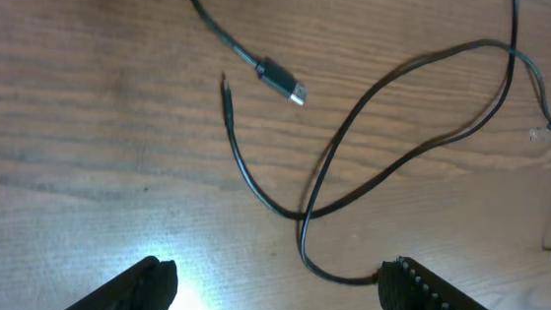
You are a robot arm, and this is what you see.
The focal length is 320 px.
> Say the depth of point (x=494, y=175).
I'd estimate 37.5 cm.
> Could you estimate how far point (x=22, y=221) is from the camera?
Depth: 19.1 cm.
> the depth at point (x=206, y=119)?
That's 22.7 cm.
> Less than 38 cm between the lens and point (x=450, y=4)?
yes
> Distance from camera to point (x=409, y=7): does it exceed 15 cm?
yes
